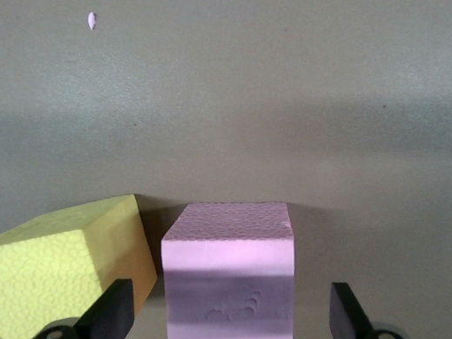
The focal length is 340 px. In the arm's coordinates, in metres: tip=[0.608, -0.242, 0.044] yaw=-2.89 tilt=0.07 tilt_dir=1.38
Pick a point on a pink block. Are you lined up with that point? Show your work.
Pink block: pixel (228, 252)
Going straight down, the gripper lands at: (232, 298)
Gap right in the picture ≈ 0.000 m
Gap up in the picture ≈ 0.028 m
Picture right, in the arm's axes = (cos(yaw), sin(yaw)) = (cos(-2.89), sin(-2.89)) = (-0.969, -0.249)
Picture up, in the arm's axes = (-sin(yaw), cos(yaw)) = (0.249, -0.969)
Move = gap right * picture right + gap up * picture up = 0.000 * (-0.969, -0.249) + 0.028 * (0.249, -0.969) = (0.007, -0.027) m
Target = tip + move = (0.608, -0.242) + (0.007, -0.027) = (0.615, -0.269) m
Distance to move = sqrt(0.007^2 + (-0.027)^2) = 0.028 m
Lined up (within 0.02 m)? 0.028 >= 0.02, so no
